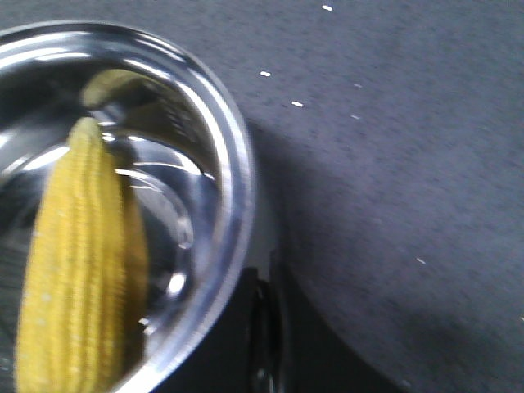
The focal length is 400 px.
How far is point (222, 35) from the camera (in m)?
0.39
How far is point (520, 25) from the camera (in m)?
0.36
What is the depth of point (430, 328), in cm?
27.1
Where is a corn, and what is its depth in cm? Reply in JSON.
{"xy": [83, 307], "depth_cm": 20.8}
